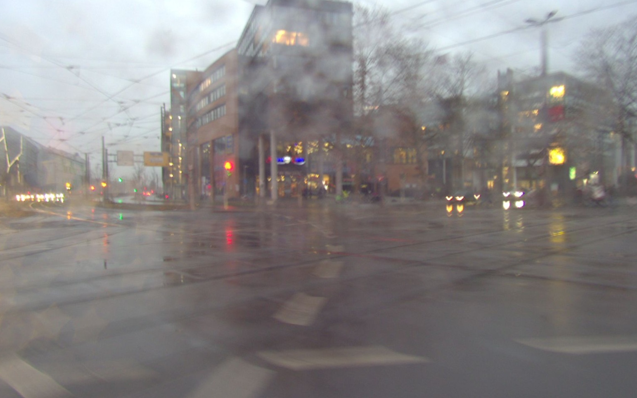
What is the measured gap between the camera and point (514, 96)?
2422 inches

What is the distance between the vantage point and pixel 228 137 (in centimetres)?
6441

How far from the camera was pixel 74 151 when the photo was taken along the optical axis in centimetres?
4338

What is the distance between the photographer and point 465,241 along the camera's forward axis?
36.7 ft

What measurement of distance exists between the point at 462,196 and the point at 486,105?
46.7 feet

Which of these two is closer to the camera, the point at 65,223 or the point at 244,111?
the point at 65,223

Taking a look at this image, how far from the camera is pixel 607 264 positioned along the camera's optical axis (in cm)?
775

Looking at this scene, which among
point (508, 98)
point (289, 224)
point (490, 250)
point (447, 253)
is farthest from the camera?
point (508, 98)

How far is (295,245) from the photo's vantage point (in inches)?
426

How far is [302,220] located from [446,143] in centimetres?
4389

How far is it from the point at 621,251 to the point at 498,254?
268cm

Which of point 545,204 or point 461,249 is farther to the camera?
point 545,204

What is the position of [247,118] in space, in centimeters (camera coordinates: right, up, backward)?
(-1172, 1275, -6644)

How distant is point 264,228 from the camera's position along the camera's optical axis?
15.8m

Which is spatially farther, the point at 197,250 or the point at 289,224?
the point at 289,224

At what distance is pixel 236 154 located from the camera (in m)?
63.7

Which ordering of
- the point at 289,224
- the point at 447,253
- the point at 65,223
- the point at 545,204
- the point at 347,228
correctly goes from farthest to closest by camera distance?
the point at 545,204
the point at 65,223
the point at 289,224
the point at 347,228
the point at 447,253

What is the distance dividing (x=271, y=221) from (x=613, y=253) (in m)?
13.1

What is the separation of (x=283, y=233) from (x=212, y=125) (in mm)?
61357

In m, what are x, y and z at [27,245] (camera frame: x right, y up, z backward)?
(-8.48, -1.31, -11.52)

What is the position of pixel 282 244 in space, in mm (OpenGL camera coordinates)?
(-974, -1177, -11042)

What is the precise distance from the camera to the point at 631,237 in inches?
453

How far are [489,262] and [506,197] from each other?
175 ft
